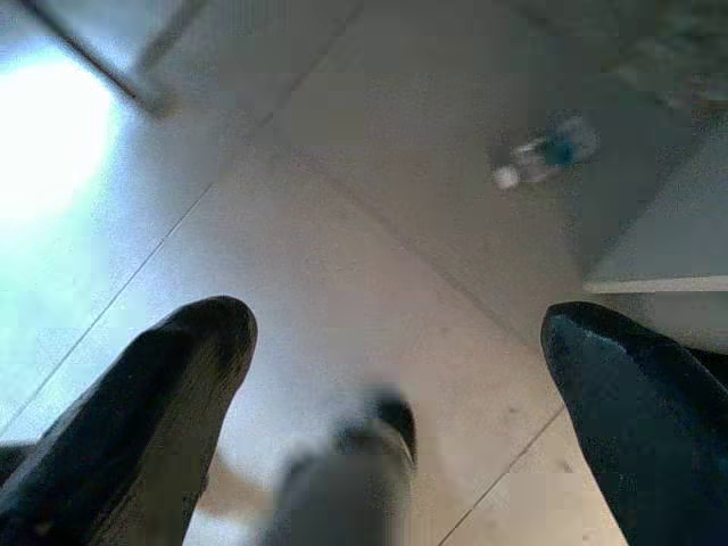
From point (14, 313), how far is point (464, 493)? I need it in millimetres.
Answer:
approximately 709 mm
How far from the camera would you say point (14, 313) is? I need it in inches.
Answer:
approximately 27.2 in
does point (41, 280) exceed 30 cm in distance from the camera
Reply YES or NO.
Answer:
YES
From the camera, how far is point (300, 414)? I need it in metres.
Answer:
approximately 0.632 m
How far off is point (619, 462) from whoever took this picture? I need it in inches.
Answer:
approximately 2.9 in
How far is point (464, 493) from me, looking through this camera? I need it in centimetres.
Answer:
approximately 62.8 cm
